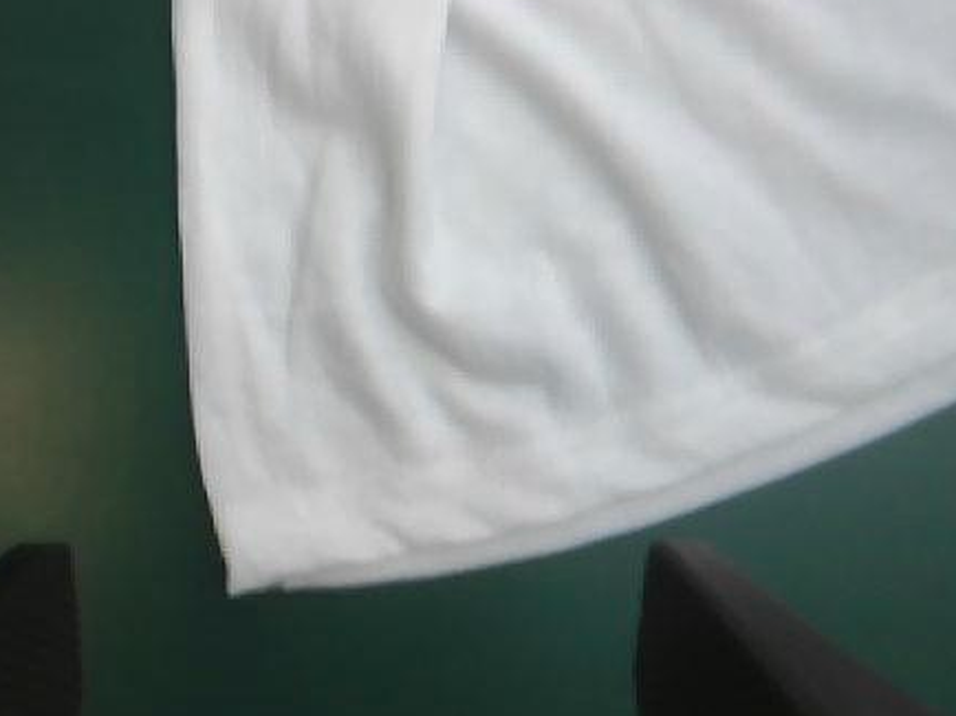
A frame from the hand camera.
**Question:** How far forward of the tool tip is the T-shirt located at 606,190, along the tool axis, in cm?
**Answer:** 14.7cm more.

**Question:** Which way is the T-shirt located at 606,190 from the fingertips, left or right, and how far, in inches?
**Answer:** 2.3in right.

